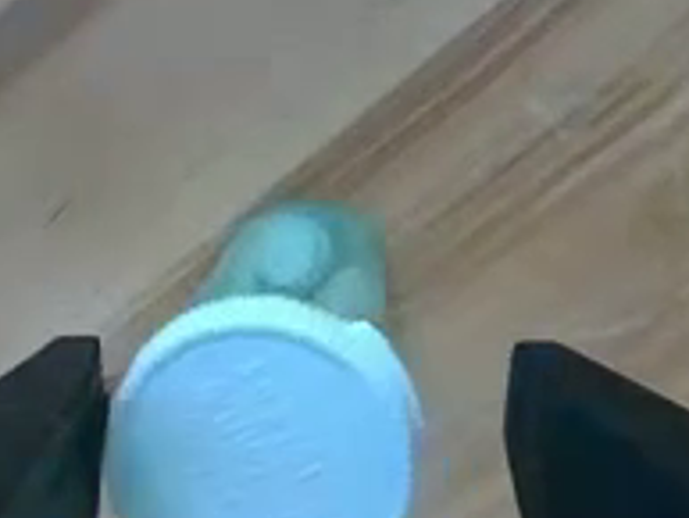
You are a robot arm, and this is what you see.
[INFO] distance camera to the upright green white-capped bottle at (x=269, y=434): 9.8 centimetres
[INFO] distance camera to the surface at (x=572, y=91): 15.7 centimetres
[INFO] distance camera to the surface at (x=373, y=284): 15.6 centimetres
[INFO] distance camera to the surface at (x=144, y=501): 10.0 centimetres
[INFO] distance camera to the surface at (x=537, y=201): 16.1 centimetres
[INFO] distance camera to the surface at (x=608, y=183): 16.0 centimetres
